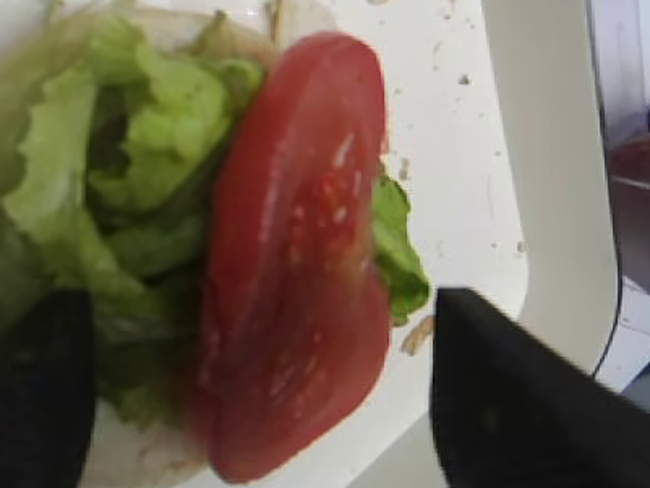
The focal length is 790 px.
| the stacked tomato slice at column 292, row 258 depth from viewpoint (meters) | 0.127 |
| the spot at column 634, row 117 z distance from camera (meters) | 0.239 |
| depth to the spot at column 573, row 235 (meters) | 0.233 |
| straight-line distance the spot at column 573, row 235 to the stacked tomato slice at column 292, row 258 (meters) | 0.130 |
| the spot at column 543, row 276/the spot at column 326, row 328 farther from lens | spot at column 543, row 276 |
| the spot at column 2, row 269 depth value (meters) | 0.116 |
